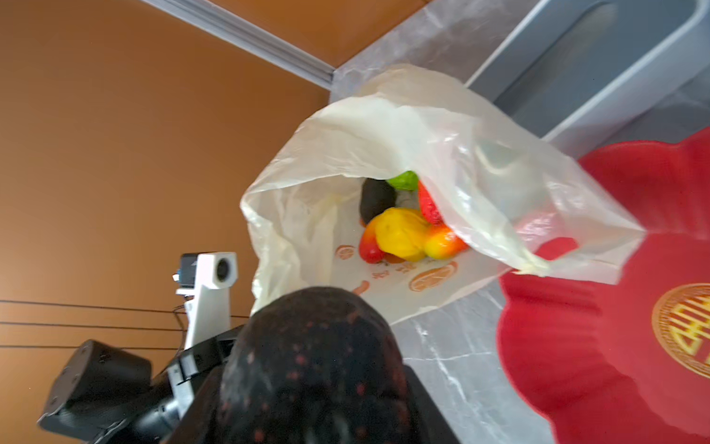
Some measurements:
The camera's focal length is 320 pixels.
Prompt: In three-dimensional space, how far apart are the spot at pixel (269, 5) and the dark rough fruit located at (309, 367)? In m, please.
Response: Just about 0.76 m.

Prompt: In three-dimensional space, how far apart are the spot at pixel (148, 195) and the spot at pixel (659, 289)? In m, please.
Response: Just about 0.77 m.

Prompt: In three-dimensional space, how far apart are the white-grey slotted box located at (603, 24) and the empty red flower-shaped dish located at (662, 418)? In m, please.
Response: Just about 0.29 m.

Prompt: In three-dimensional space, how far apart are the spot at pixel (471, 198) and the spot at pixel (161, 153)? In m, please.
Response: Just about 0.65 m.

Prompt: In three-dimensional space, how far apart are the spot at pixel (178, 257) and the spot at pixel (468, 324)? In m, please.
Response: Just about 0.59 m.

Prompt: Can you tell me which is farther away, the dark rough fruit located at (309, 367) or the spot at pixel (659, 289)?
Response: It's the spot at pixel (659, 289).

